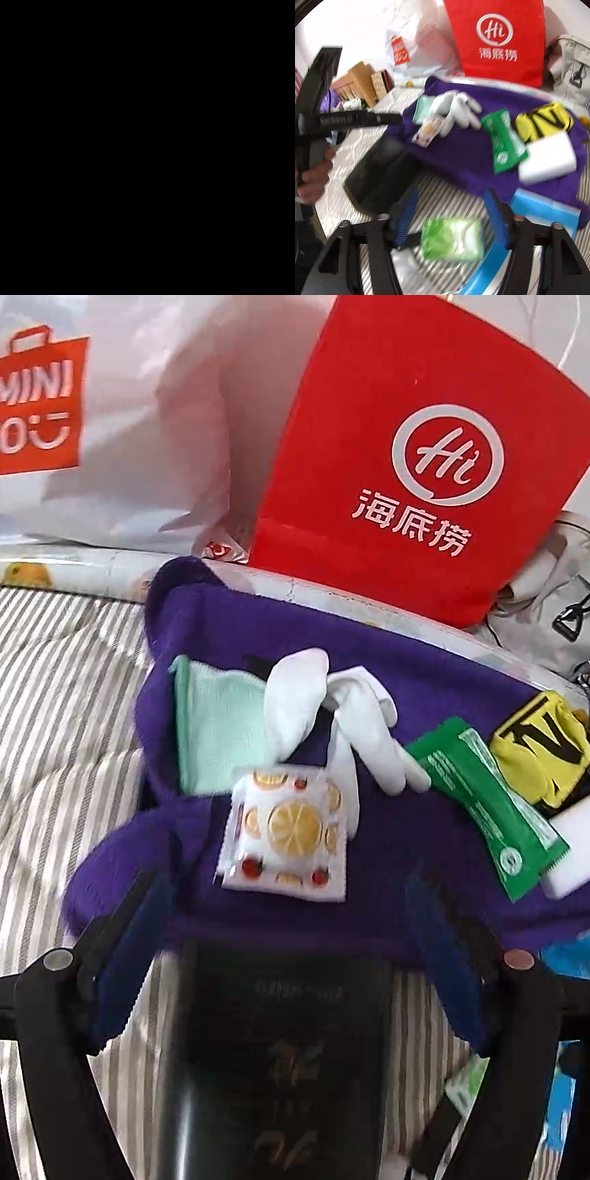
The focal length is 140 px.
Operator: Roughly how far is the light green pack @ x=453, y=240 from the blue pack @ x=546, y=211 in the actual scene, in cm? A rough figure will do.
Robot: The blue pack @ x=546, y=211 lies at a distance from the light green pack @ x=453, y=240 of about 11 centimetres.
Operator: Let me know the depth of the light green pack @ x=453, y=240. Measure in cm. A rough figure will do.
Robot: From where the picture was taken, the light green pack @ x=453, y=240 is about 14 centimetres away.
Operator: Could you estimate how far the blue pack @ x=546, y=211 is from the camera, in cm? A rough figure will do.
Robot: The image puts the blue pack @ x=546, y=211 at a depth of 10 centimetres.
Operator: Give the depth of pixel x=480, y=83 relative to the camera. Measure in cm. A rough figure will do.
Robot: Pixel x=480, y=83 appears at a camera distance of 29 centimetres.
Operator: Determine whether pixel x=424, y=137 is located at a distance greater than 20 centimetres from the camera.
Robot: yes
